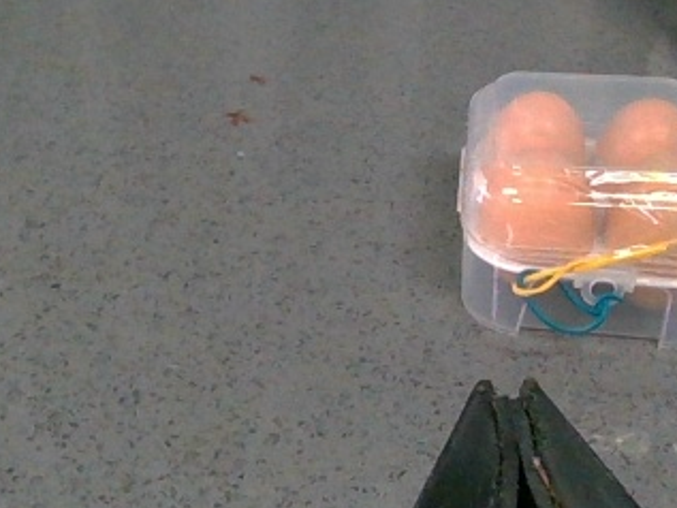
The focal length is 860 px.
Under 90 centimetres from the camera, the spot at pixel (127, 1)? Yes
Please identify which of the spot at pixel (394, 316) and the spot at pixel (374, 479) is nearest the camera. Going with the spot at pixel (374, 479).
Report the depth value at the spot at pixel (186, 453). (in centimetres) It's roughly 26.9 centimetres from the lens.
